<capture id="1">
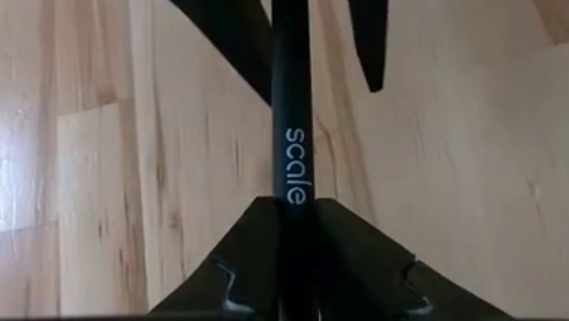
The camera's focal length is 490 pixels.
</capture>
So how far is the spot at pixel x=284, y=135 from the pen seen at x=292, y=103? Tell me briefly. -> Roughly 0.7 cm.
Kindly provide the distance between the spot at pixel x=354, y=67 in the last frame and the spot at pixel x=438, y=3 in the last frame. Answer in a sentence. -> It's about 3.9 cm.
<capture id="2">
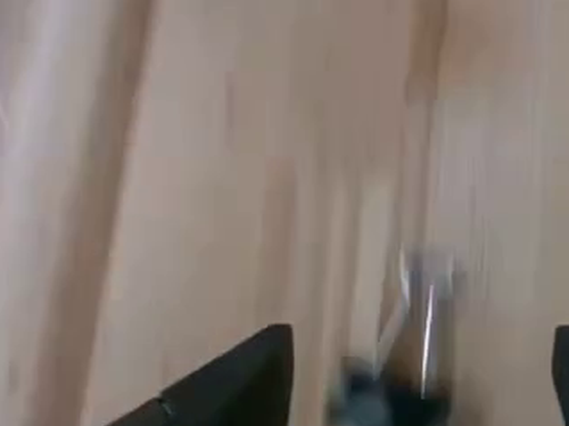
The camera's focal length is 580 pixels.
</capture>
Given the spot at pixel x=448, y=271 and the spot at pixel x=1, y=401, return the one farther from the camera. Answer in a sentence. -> The more distant is the spot at pixel x=1, y=401.
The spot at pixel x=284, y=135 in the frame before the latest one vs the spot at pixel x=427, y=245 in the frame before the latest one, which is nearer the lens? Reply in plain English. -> the spot at pixel x=284, y=135 in the frame before the latest one
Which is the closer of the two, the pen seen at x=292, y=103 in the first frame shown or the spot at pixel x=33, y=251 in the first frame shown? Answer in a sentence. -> The pen seen at x=292, y=103 in the first frame shown sits closer.
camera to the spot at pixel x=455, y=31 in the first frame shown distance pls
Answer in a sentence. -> The camera is 17.9 cm from the spot at pixel x=455, y=31 in the first frame shown.
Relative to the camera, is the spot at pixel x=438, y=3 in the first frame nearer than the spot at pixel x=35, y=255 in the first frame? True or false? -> true
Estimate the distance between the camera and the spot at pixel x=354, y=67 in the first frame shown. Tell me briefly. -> Depth: 18.9 cm.
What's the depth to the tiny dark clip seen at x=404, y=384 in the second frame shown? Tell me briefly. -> Approximately 16.9 cm.
